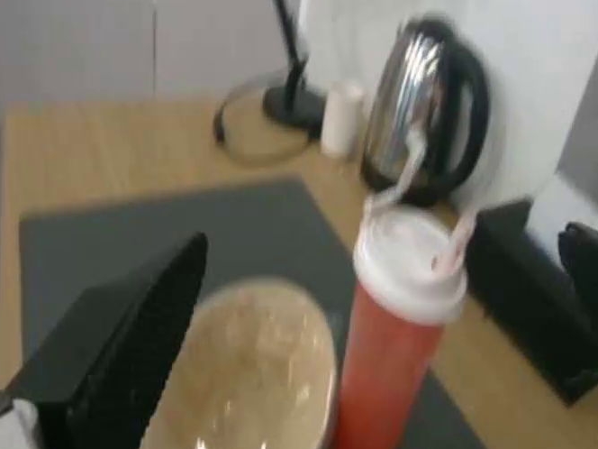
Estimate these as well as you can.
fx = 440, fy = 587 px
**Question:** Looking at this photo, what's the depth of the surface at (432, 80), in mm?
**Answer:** 669 millimeters

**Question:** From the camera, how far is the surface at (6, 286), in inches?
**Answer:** 19.7 inches

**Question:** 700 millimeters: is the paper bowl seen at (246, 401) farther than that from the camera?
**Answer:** no

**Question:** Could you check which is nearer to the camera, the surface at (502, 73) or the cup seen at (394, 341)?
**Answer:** the cup seen at (394, 341)

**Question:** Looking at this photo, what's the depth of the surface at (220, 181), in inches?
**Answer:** 28.0 inches

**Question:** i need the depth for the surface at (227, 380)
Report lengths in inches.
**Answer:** 17.0 inches

